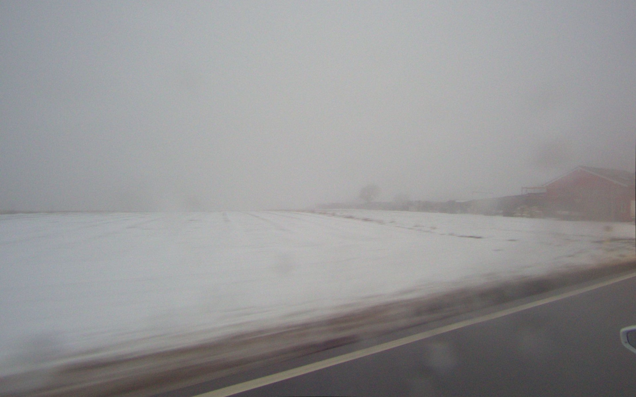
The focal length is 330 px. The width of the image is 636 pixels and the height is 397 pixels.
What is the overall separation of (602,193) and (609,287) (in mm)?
48786

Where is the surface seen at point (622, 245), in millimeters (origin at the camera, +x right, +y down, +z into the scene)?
(10308, 1458, 11142)

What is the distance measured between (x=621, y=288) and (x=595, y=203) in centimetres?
4888

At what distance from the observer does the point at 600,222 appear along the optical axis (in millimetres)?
10060

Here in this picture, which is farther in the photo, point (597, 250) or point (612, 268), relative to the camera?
point (597, 250)

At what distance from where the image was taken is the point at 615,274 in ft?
22.5

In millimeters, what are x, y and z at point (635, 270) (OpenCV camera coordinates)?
(7098, 1514, 7336)

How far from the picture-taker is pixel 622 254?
9.16 m

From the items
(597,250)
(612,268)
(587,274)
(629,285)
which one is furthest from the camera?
(597,250)

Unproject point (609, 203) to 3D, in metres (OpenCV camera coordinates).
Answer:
(37.22, 0.34, 41.92)

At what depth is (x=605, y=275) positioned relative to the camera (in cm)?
671

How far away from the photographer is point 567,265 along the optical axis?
7340 millimetres

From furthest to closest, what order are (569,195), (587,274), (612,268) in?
1. (569,195)
2. (612,268)
3. (587,274)

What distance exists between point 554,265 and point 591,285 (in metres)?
1.34

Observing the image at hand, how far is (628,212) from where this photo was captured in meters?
36.1

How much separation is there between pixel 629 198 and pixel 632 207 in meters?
1.01

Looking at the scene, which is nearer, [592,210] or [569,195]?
[592,210]

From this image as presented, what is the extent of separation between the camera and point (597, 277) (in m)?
6.69

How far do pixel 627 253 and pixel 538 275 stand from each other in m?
5.35

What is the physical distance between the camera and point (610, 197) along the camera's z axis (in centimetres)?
4182

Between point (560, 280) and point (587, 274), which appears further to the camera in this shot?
point (587, 274)

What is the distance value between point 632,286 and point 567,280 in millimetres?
933

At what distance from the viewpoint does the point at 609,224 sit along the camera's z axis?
9940 millimetres
